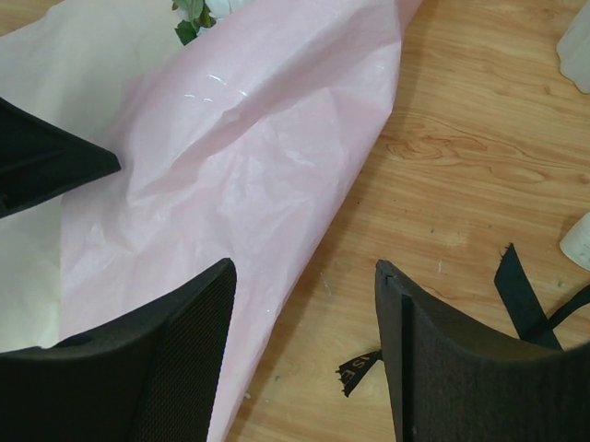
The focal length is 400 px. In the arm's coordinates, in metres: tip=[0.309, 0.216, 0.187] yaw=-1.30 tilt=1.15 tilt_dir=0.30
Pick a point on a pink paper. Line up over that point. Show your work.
Pink paper: at (244, 133)
Where the gripper would land: (328, 303)
Offset right in the image ≈ -0.059 m
Offset up in the image ≈ 0.118 m
Image right, in the arm's axes = (cos(yaw), sin(yaw)) = (cos(-1.30), sin(-1.30)) = (0.267, -0.964)
Image up, in the arm's axes = (-sin(yaw), cos(yaw)) = (0.964, 0.267)
Move = offset right * image right + offset up * image up = -0.059 * (0.267, -0.964) + 0.118 * (0.964, 0.267) = (0.098, 0.088) m
New position = tip + move = (0.309, 0.216) + (0.098, 0.088) = (0.407, 0.304) m
Distance to move = sqrt(0.098^2 + 0.088^2) = 0.132 m
Lined up before the move (within 0.02 m)? 0.132 >= 0.02, so no
